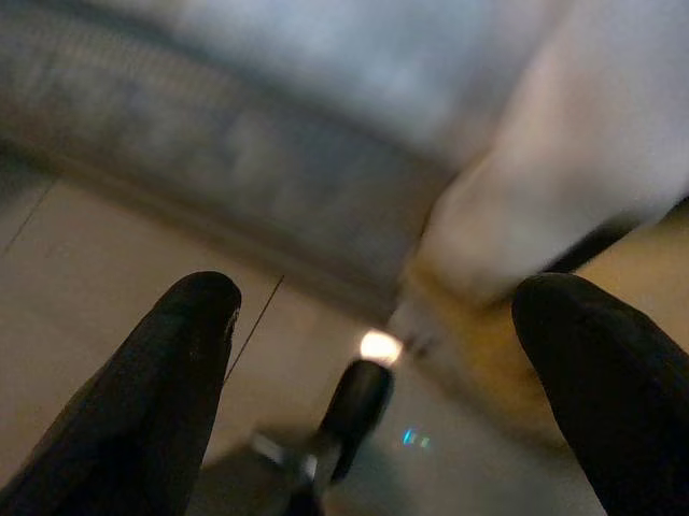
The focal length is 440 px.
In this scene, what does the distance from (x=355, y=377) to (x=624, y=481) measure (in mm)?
539

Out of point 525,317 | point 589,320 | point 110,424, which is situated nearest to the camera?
point 110,424

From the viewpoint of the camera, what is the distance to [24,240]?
0.849 metres

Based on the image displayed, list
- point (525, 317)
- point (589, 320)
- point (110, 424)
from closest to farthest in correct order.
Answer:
1. point (110, 424)
2. point (589, 320)
3. point (525, 317)

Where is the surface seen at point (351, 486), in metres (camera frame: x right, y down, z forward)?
(0.010, 0.311, 0.590)

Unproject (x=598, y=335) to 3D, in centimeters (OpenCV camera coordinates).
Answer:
(4.4, 1.4, 7.5)

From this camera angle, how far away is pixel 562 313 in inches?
3.38

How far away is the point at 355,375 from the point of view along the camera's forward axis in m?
0.593

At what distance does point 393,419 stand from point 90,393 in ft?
1.951

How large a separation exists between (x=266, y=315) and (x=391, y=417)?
239 millimetres

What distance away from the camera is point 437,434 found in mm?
592

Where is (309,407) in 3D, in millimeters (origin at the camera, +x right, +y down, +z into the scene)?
(-49, 218, 628)

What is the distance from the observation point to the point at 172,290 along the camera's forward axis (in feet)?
0.289

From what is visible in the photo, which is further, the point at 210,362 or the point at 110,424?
the point at 210,362

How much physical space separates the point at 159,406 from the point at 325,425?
562 mm

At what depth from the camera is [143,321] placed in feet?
0.249

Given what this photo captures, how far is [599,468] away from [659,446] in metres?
0.016

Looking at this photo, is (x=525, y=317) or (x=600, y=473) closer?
(x=600, y=473)

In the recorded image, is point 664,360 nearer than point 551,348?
Yes

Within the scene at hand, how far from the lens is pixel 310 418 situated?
24.53 inches

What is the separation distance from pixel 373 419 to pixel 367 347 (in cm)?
9.8

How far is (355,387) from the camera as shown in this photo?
584 mm

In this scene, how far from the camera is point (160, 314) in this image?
0.253 feet
